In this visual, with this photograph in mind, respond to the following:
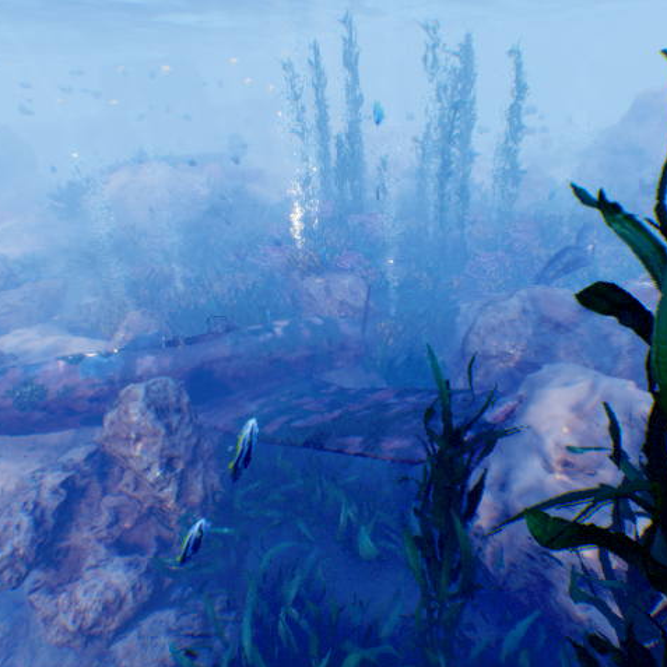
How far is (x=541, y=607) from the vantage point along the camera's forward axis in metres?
5.88

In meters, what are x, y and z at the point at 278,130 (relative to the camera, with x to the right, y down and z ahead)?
(-5.15, -19.16, 40.18)

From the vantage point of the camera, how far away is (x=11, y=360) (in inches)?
409

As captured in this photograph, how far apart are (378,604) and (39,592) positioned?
4693 millimetres

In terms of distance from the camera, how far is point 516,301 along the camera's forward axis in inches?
370

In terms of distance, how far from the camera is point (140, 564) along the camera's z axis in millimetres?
6823

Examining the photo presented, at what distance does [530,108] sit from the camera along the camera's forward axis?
74.5 feet

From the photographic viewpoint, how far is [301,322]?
10746mm

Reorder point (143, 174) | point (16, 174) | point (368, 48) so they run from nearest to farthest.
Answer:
point (143, 174), point (16, 174), point (368, 48)

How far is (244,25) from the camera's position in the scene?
3771 centimetres

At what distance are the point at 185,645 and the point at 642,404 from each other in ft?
21.2

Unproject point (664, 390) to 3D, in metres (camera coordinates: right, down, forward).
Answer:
(0.84, 0.14, 1.18)

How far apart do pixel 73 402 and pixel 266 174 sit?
27991 millimetres

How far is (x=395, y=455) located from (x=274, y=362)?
208 inches

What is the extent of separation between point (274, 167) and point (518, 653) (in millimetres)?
34041

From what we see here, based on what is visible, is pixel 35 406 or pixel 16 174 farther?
pixel 16 174

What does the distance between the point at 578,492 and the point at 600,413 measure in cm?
559

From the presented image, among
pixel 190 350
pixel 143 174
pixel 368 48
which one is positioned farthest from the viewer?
pixel 368 48

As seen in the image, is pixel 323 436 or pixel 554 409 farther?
pixel 554 409

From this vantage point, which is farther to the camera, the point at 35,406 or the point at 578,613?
the point at 35,406

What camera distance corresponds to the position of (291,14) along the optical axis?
3446 cm

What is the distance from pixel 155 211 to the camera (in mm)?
21092

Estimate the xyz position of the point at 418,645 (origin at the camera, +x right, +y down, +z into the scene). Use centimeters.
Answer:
(69, 252, 395)
